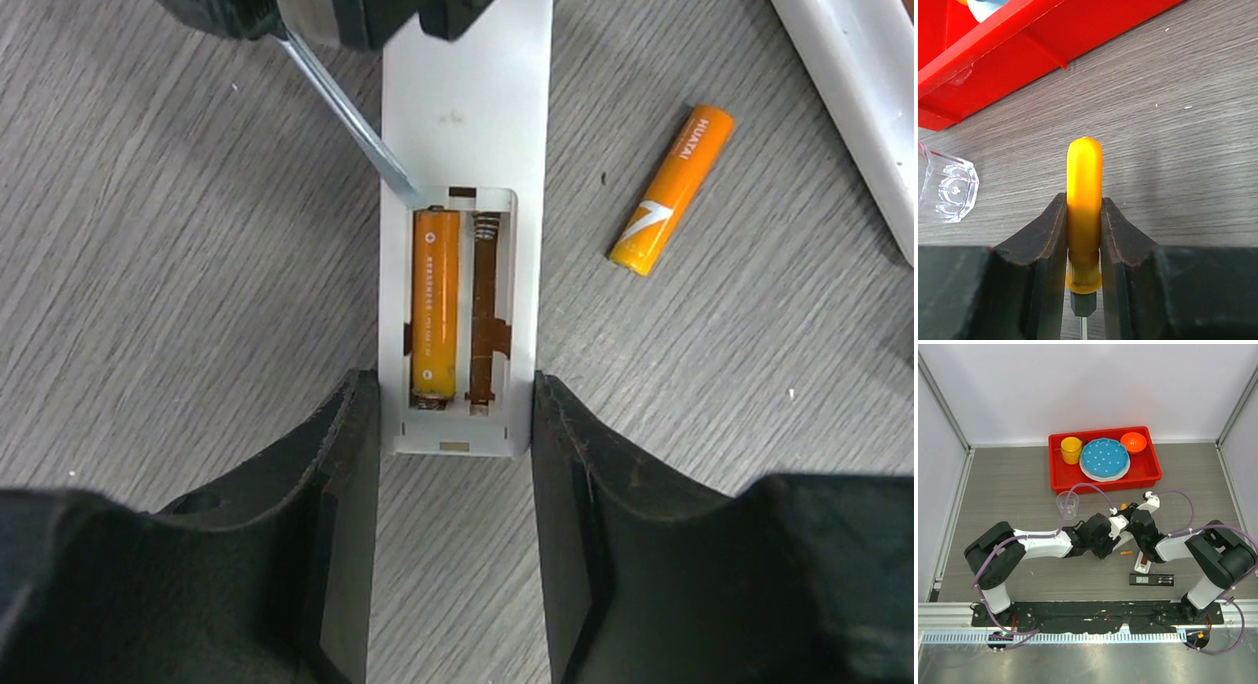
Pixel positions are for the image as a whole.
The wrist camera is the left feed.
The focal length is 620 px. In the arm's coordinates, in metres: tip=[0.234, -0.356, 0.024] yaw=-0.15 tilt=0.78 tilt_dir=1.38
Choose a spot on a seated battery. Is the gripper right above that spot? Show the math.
Seated battery: pixel (431, 303)
Spot straight below the gripper: (457, 386)
Offset right in the image ≈ -0.006 m
Offset up in the image ≈ 0.021 m
Image right, in the arm's axes = (cos(yaw), sin(yaw)) = (cos(-0.15), sin(-0.15)) = (0.989, -0.149)
Image up, in the arm's axes = (-sin(yaw), cos(yaw)) = (0.149, 0.989)
Move = offset right × image right + offset up × image up = -0.006 × (0.989, -0.149) + 0.021 × (0.149, 0.989) = (-0.003, 0.022) m
Target = tip + move = (0.234, -0.356) + (-0.003, 0.022) = (0.231, -0.334) m
Distance to move = √((-0.003)² + 0.022²) = 0.022 m
Lined up (within 0.02 m)? 0.022 ≥ 0.02, so no
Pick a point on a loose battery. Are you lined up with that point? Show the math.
Loose battery: pixel (671, 189)
Spot straight below the gripper: (457, 386)
Offset right in the image ≈ 0.050 m
Offset up in the image ≈ 0.048 m
Image right, in the arm's axes = (cos(yaw), sin(yaw)) = (cos(-0.15), sin(-0.15)) = (0.989, -0.149)
Image up, in the arm's axes = (-sin(yaw), cos(yaw)) = (0.149, 0.989)
Move = offset right × image right + offset up × image up = 0.050 × (0.989, -0.149) + 0.048 × (0.149, 0.989) = (0.057, 0.040) m
Target = tip + move = (0.234, -0.356) + (0.057, 0.040) = (0.291, -0.316) m
Distance to move = √(0.057² + 0.040²) = 0.070 m
Lined up (within 0.02 m)? 0.070 ≥ 0.02, so no
